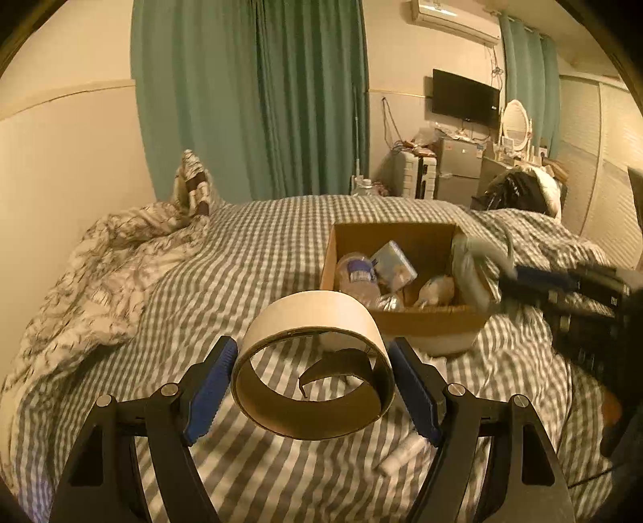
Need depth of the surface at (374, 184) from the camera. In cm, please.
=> 198 centimetres
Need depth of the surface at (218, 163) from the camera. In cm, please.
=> 118 centimetres
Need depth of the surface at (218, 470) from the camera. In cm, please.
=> 13 centimetres
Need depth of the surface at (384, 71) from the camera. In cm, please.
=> 152 centimetres
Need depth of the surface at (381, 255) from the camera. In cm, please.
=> 40 centimetres
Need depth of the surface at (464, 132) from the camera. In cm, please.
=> 168 centimetres
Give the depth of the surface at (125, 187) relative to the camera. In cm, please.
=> 52 centimetres
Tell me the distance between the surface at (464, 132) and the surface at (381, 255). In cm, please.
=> 223 centimetres
